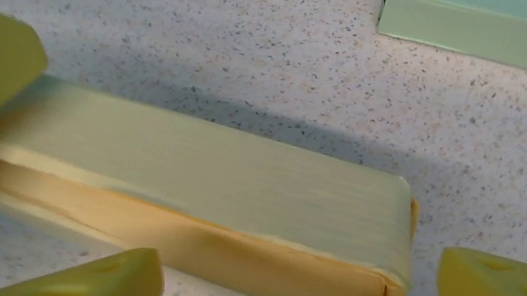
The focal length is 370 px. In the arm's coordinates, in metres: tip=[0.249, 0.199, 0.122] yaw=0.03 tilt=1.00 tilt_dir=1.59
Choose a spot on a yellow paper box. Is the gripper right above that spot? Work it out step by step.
Yellow paper box: pixel (226, 183)
Going straight down, the gripper lands at: (298, 270)
Offset right in the picture ≈ -0.021 m
Offset up in the picture ≈ 0.025 m
Picture right, in the arm's axes = (cos(yaw), sin(yaw)) = (cos(0.03), sin(0.03)) = (1.000, 0.030)
Picture up, in the arm's axes = (-sin(yaw), cos(yaw)) = (-0.030, 1.000)
Move = offset right × picture right + offset up × picture up = -0.021 × (1.000, 0.030) + 0.025 × (-0.030, 1.000) = (-0.022, 0.024) m
Goal = tip + move = (0.249, 0.199) + (-0.022, 0.024) = (0.227, 0.223) m
Distance to move = √((-0.022)² + 0.024²) = 0.033 m
Lined up (within 0.02 m)? 0.033 ≥ 0.02, so no
